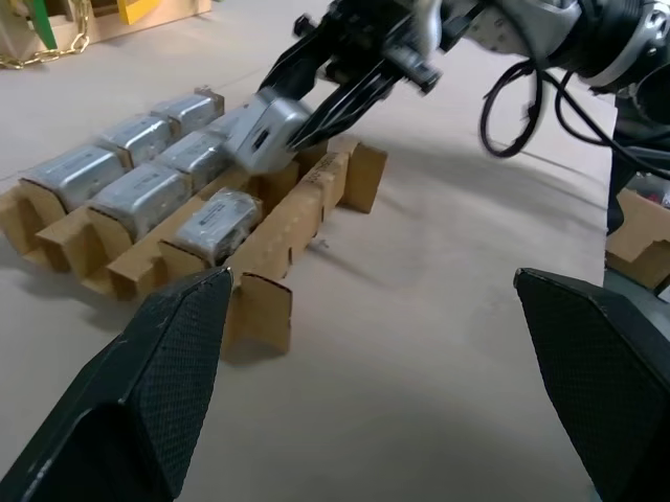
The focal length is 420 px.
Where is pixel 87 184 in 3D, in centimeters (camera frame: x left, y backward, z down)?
(13.2, -21.9, -3.6)

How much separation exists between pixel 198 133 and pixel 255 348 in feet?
0.45

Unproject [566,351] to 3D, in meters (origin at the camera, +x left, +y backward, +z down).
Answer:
(-0.045, -0.081, 0.019)

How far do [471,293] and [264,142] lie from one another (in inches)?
5.94

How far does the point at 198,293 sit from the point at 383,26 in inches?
7.71

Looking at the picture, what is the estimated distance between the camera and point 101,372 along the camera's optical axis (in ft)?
0.20

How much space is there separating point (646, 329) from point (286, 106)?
19.8cm

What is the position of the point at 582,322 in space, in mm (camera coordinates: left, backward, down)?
(-45, -75, 13)

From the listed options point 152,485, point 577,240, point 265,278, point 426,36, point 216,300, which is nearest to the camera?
point 152,485

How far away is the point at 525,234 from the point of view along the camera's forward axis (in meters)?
0.31

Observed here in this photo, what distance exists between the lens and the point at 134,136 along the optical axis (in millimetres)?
247

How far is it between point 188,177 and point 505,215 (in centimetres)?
23.2

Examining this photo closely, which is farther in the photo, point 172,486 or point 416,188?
point 416,188

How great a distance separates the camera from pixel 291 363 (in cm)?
19.8

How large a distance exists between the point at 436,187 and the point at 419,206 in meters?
0.03

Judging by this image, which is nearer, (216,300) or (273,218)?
(216,300)

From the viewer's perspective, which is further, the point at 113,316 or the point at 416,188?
the point at 416,188

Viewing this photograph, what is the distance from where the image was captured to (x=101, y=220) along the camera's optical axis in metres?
0.20

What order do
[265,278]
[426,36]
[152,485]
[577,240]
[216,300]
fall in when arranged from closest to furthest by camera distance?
[152,485] < [216,300] < [265,278] < [426,36] < [577,240]

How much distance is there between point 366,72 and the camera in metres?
0.23

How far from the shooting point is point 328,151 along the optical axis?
0.28 metres

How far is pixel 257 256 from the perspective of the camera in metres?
0.20

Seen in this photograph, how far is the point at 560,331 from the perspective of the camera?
8.3cm
